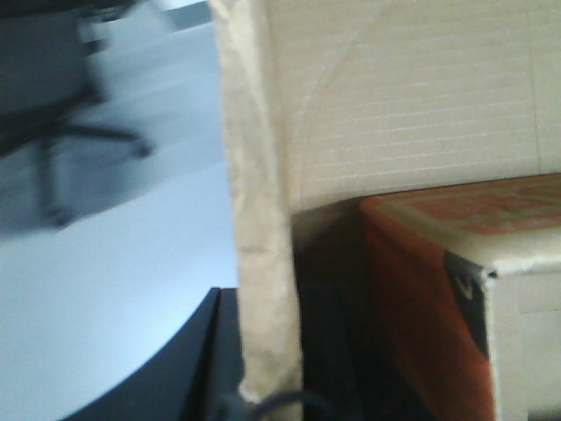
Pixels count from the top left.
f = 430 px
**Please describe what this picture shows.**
The picture shows a close view over the edge of an open cardboard box with an orange-red and pale carton inside it, while a dark wheeled chair base stands on a light floor in the blurred background.

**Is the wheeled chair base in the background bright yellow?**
No, the wheeled chair base is dark, appearing black or nearly so.

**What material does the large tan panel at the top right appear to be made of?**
It appears to be made of cardboard.

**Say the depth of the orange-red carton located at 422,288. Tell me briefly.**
Depth: 144 mm.

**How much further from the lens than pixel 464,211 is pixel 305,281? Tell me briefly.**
92 mm farther.

